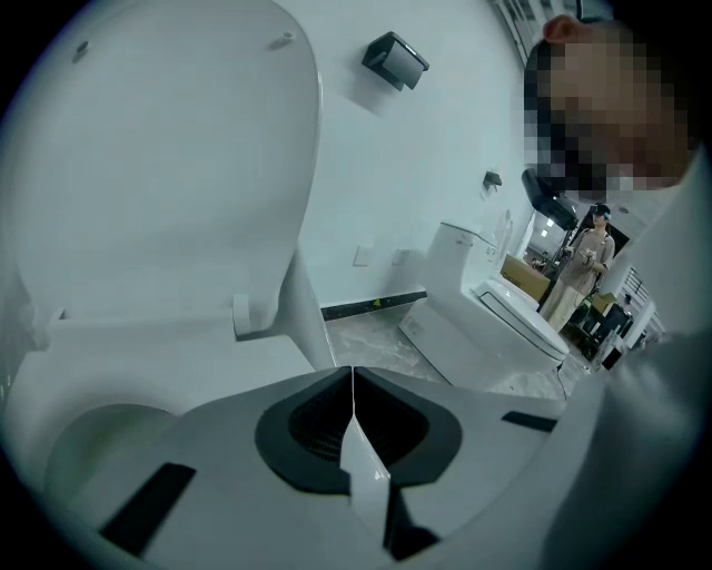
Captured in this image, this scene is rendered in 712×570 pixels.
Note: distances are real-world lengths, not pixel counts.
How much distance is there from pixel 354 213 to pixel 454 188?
65.3 cm

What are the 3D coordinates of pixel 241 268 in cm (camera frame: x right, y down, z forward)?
(-10.5, -1.6, 14.3)

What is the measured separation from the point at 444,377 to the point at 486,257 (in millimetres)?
609

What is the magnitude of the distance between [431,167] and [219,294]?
0.869 meters

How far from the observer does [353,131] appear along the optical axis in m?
0.401

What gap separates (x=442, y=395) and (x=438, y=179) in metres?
0.918

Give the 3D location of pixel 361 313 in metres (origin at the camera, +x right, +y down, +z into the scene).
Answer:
(0.048, 0.155, 0.921)

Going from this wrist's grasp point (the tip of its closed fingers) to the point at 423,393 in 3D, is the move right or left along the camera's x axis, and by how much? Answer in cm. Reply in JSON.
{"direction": "right", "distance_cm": 2.6}

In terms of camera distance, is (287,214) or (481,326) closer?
(287,214)

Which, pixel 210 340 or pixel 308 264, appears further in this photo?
pixel 308 264

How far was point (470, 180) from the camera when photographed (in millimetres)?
803

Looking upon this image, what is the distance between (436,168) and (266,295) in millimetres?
872

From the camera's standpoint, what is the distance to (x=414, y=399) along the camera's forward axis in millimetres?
64

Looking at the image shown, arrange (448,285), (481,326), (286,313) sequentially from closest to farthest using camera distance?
(286,313), (481,326), (448,285)

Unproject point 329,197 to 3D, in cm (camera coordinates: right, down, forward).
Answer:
(-7.2, -28.2, 50.1)

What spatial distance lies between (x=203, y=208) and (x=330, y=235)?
489 mm

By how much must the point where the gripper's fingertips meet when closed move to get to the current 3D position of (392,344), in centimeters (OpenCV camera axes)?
(18.6, 23.6, 67.4)

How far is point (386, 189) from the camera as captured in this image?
586 mm

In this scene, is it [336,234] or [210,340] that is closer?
[210,340]

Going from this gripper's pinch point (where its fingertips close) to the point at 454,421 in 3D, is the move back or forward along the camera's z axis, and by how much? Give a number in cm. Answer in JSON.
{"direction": "back", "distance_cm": 6.3}

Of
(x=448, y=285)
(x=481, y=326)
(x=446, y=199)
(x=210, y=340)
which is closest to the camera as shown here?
(x=210, y=340)

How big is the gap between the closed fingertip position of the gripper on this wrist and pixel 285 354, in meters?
0.075

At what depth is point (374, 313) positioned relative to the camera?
95.5 cm

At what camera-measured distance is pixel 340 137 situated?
1.304 ft

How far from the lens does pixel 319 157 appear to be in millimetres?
410

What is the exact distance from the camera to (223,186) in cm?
11.1

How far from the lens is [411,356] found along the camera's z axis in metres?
0.742
